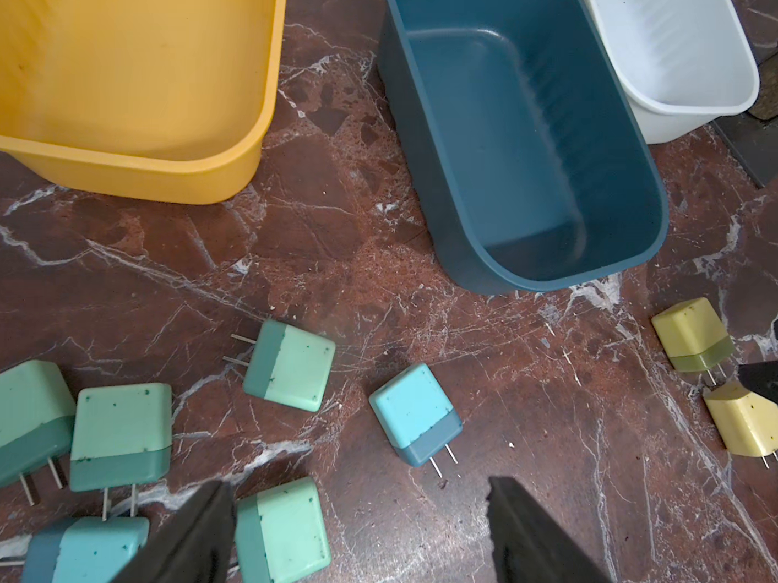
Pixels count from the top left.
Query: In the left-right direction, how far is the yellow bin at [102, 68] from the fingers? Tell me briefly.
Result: 17.2 centimetres left, more or less.
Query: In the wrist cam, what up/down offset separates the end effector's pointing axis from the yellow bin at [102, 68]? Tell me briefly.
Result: A correction of 9.9 centimetres up.
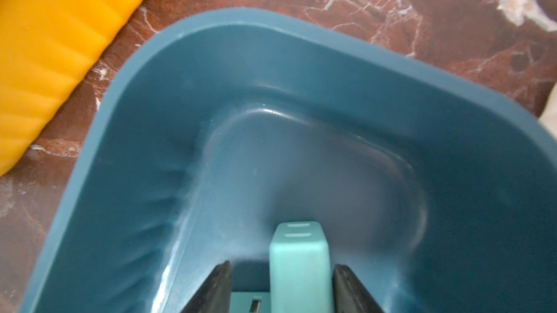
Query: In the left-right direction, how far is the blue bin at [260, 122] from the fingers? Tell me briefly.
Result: 1.3 centimetres left, more or less.
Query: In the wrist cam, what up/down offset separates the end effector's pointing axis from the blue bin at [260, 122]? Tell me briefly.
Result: A correction of 4.5 centimetres up.
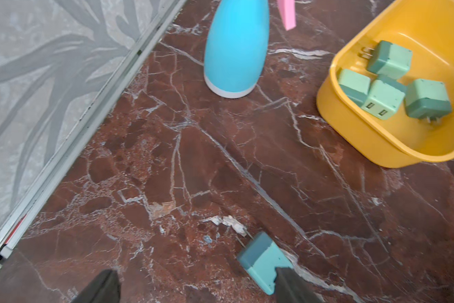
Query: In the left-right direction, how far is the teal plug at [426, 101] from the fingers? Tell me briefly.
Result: 31.0 centimetres right, more or less.
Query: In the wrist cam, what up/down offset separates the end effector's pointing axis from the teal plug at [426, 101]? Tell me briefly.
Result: A correction of 0.4 centimetres up.
